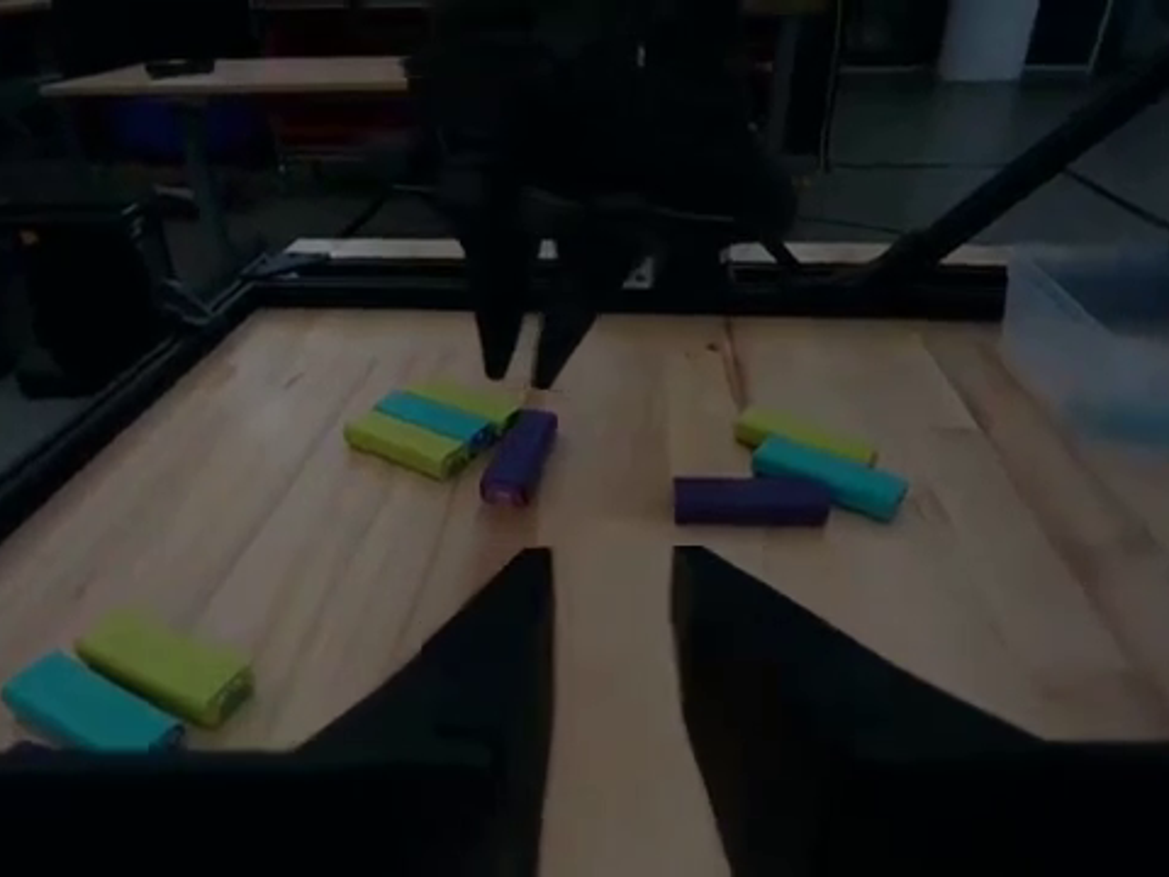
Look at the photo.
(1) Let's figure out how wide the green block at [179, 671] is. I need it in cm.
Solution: ~2.7 centimeters.
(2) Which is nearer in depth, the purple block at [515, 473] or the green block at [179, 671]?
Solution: The green block.
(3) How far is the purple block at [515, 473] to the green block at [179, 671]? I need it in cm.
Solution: ~18.5 centimeters.
